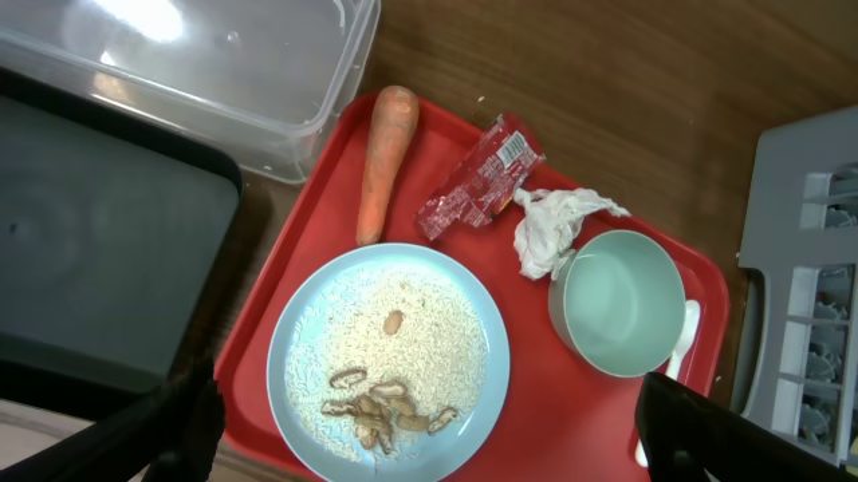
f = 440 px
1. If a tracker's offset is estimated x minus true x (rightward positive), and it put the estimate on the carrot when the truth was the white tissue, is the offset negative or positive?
negative
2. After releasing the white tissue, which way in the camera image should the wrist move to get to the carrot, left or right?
left
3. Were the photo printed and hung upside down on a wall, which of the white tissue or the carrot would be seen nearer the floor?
the carrot
